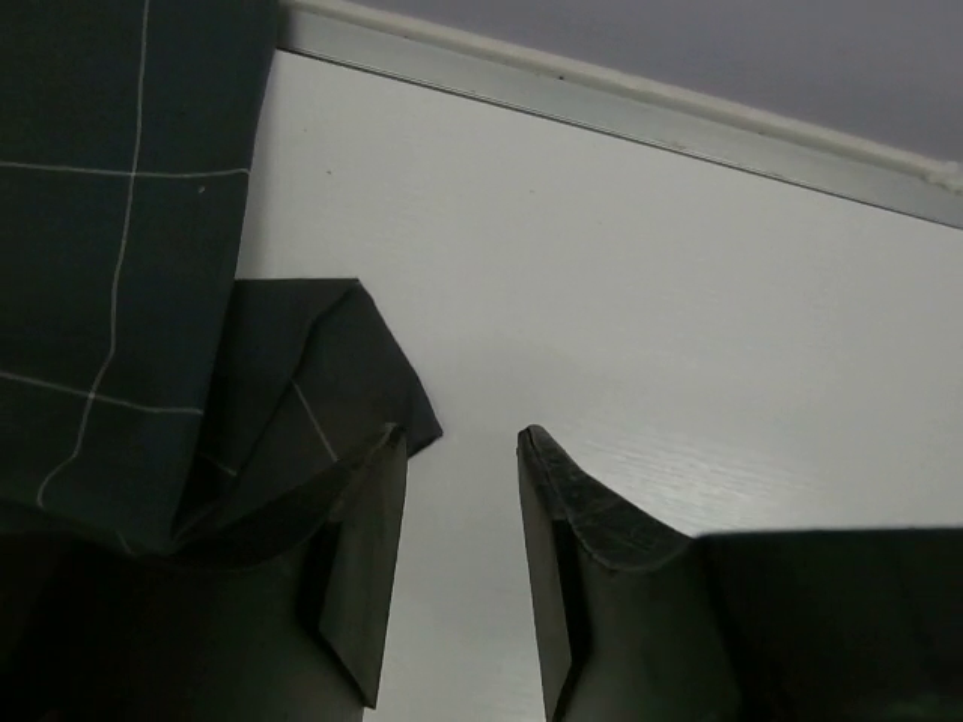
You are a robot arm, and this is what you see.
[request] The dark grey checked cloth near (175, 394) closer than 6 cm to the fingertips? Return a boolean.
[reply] false
